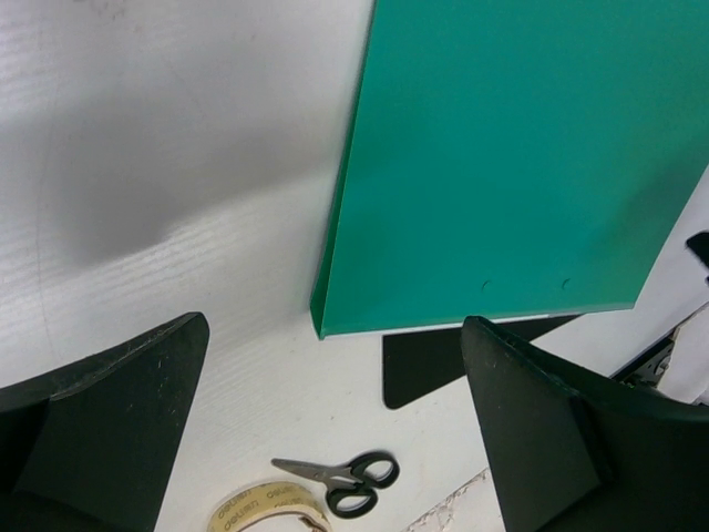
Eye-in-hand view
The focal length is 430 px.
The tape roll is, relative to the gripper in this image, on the left.
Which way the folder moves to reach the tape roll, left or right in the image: left.
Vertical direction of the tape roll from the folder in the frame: down
